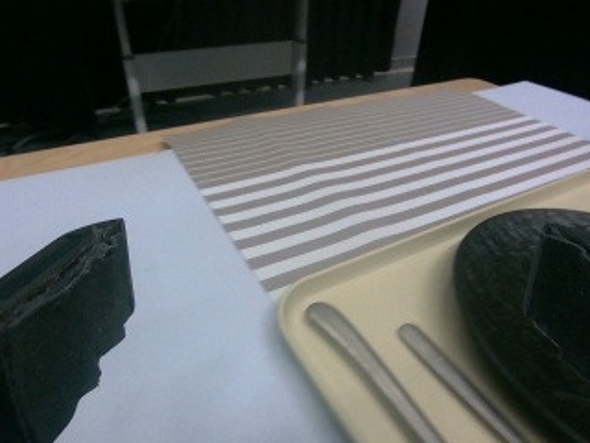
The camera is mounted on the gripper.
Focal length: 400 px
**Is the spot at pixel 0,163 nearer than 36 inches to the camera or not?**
Yes

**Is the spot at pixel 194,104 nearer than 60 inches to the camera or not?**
No

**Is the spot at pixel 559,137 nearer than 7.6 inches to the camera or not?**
No

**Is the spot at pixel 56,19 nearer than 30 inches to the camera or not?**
No

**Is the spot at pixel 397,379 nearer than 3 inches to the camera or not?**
No

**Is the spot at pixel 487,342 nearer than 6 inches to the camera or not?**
No

